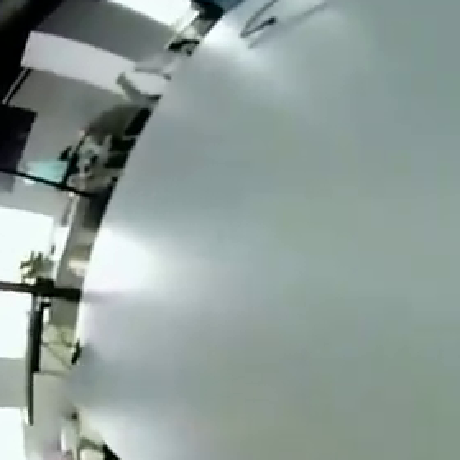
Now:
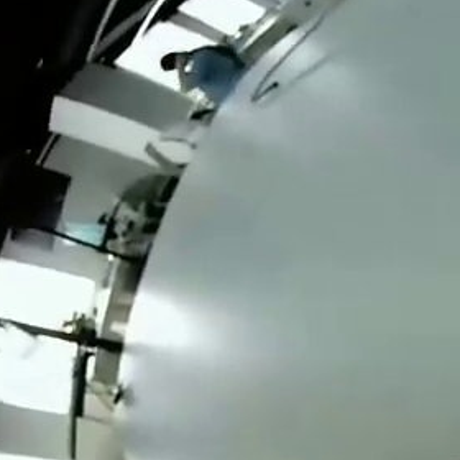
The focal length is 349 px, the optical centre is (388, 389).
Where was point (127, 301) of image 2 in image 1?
[87, 240]
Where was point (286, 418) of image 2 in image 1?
[278, 428]
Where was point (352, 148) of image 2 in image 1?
[366, 104]
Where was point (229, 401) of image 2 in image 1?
[205, 391]
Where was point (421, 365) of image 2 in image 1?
[450, 405]
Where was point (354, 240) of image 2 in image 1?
[366, 224]
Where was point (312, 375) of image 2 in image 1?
[311, 385]
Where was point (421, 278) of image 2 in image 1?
[456, 297]
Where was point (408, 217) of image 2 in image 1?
[440, 210]
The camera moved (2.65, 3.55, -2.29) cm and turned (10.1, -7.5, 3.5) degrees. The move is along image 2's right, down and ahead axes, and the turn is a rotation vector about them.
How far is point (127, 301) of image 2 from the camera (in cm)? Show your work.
Same point in image 1: (87, 240)
Lens distortion: too large to triangulate
Estimated depth ~ 158.5 cm
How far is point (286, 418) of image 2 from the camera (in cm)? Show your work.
Same point in image 1: (278, 428)
Lens distortion: small
Corrected for the turn = (278, 428) rotated by (-10.1, 7.5, -3.5) degrees = (328, 495)
Shift in y = 495 - 418 = 77 px
Pixels from centre = 495 - 389 = 106 px
Depth = (focal length * move down - pixels from centre * move ahead) / shift = (349 * 3.55 - 106 * (-2.29)) / 77 = (1238.95 - (-242.74)) / 77 = 1481.69 / 77 = 19.2 cm
